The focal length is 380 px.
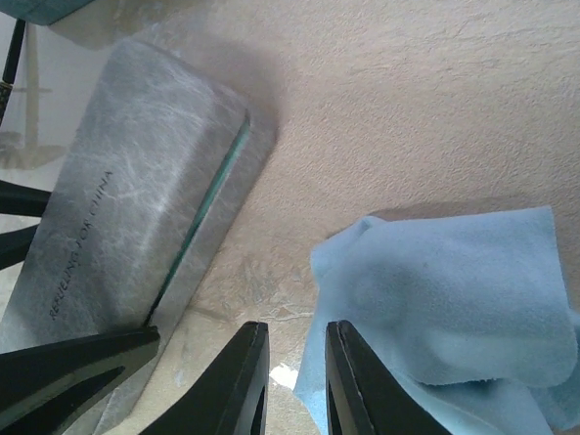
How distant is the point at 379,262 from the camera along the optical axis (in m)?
0.103

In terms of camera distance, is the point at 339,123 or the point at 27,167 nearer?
the point at 339,123

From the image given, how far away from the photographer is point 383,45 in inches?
4.83

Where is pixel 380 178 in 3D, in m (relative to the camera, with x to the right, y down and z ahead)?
(0.029, -0.012, 0.121)

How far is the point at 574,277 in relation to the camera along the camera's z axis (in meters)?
0.093

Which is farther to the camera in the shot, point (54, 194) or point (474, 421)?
point (54, 194)

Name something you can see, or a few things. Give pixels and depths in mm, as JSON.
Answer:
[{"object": "sunglasses", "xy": [129, 173], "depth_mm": 133}, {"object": "light blue cloth", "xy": [451, 310], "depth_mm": 90}, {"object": "grey case", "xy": [129, 222], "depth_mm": 132}]

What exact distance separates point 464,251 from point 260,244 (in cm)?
7.5

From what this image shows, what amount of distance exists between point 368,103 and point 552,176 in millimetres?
57

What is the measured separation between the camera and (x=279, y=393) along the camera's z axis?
0.138 metres

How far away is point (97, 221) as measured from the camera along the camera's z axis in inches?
5.55

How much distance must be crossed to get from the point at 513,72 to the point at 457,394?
8.6 centimetres

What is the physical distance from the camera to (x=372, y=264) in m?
0.105

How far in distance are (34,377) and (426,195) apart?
12.3 cm

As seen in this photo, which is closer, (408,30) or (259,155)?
(408,30)

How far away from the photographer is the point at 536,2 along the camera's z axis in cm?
10.0

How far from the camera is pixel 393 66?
0.121 meters

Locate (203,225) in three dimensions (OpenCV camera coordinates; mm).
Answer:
(-31, 3, 140)
